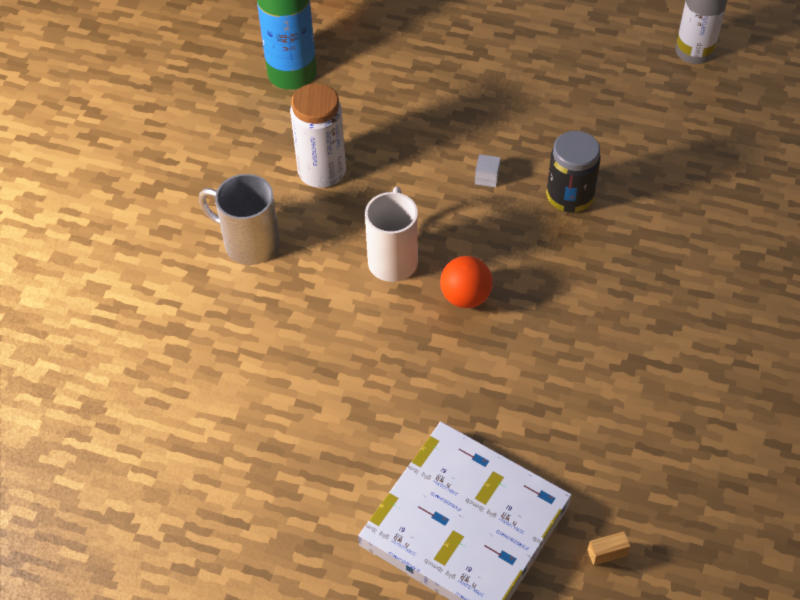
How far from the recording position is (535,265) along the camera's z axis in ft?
5.894

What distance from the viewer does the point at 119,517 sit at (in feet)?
5.223

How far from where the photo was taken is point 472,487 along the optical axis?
1.575 meters

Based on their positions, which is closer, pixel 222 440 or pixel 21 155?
pixel 222 440

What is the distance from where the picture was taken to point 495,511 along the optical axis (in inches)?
61.28

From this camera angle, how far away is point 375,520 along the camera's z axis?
155.2 centimetres

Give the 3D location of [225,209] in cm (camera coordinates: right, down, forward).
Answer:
(-23.8, -12.3, 179.0)

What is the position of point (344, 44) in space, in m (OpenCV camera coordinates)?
(-0.086, -0.397, 2.043)

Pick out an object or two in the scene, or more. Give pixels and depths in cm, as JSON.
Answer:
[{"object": "mug", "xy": [394, 247], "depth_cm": 172.1}, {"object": "jar", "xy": [573, 171], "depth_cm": 177.4}]

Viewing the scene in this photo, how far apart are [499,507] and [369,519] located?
15.8cm

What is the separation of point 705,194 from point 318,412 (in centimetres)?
64.1

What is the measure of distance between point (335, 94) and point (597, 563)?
0.709 metres

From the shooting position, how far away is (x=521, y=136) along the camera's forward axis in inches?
75.96

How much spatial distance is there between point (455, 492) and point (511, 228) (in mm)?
431

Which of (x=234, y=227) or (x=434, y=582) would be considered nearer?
(x=434, y=582)

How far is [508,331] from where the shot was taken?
68.34 inches

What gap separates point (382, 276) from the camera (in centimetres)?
177.9

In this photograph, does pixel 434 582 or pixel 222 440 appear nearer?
pixel 434 582
